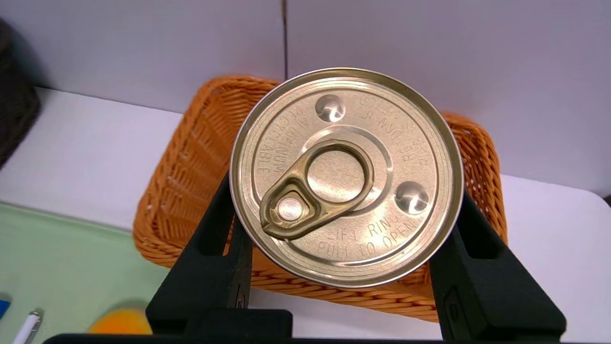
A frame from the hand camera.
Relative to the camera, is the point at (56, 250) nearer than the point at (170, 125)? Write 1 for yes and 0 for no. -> 1
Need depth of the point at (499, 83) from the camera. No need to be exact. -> About 28 cm.
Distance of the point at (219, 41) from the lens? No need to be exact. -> About 30 cm.
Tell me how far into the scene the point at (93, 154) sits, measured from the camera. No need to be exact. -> About 37 cm.
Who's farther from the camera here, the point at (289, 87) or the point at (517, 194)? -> The point at (517, 194).
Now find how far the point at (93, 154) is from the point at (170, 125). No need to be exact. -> About 9 cm.
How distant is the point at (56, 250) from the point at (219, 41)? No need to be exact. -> About 26 cm.
